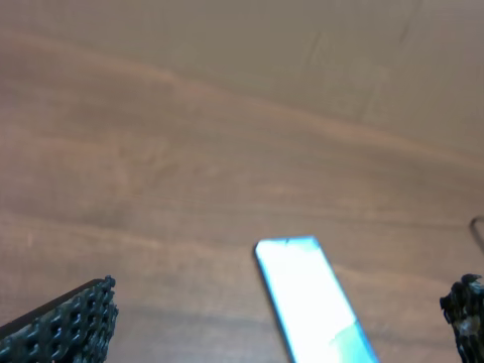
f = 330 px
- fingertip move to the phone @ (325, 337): right by 0.05 meters, down by 0.17 meters, forward by 0.13 meters
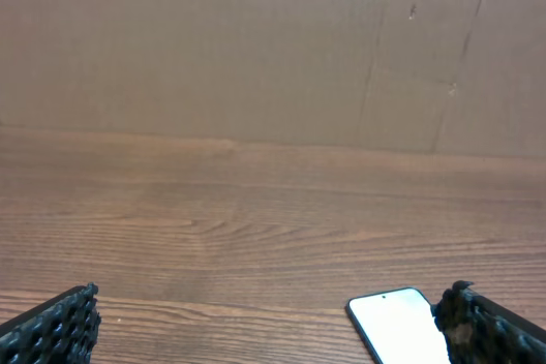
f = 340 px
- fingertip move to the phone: right by 0.12 meters, down by 0.16 meters, forward by 0.14 meters
